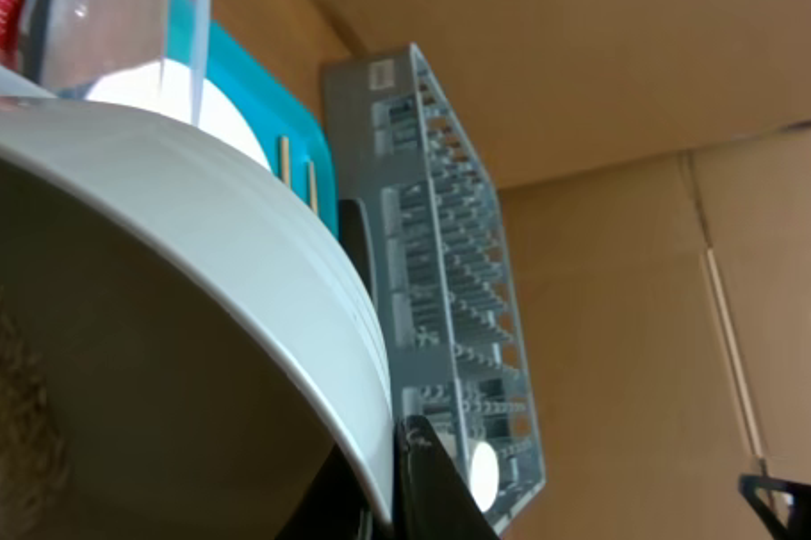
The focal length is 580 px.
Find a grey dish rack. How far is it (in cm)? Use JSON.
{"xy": [421, 225], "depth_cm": 54.4}
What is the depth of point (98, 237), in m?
0.11
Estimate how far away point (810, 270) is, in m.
1.03
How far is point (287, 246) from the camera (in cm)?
8.1
